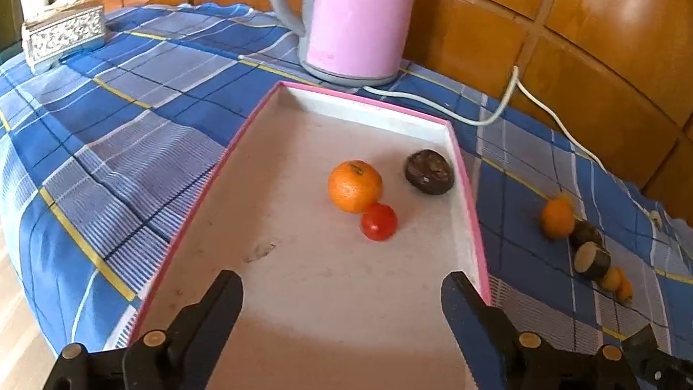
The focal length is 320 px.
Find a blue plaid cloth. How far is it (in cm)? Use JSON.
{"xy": [100, 151], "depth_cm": 23.7}
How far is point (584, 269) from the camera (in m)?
0.236
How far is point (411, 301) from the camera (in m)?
0.194
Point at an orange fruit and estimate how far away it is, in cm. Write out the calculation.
Location: (356, 184)
Opposite edges: (332, 201), (376, 170)
Size in the image = √((376 − 332)² + (201 − 170)²) = 54 px
Actual size ≈ 3.8 cm
Distance = focal length × actual size / size in the image = 320 × 3.8 / 54 = 22.5 cm
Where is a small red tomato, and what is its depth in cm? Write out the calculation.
Location: (379, 221)
Opposite edges: (365, 236), (392, 209)
Size in the image = √((392 − 365)² + (236 − 209)²) = 38 px
Actual size ≈ 2.6 cm
Distance = focal length × actual size / size in the image = 320 × 2.6 / 38 = 21.9 cm
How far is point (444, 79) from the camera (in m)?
0.479
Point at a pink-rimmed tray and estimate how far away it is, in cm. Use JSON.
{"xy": [342, 355], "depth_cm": 16.1}
